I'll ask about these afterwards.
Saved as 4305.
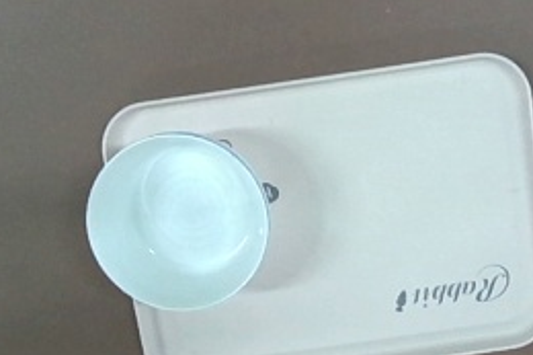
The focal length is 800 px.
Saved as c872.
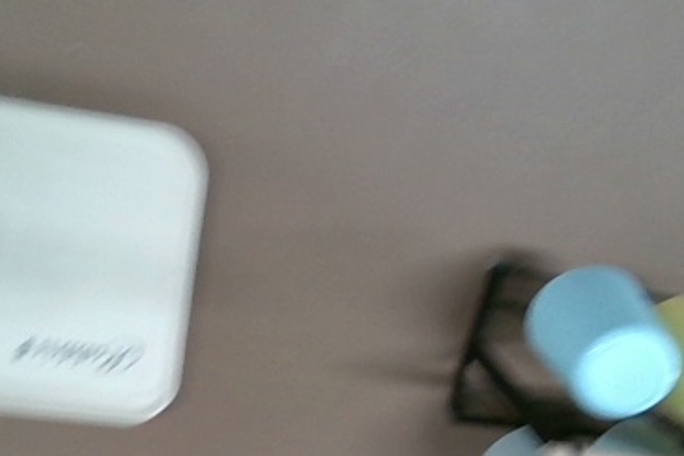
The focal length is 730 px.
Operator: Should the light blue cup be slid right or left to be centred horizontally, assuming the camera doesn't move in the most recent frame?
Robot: left
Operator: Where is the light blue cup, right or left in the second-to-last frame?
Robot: left
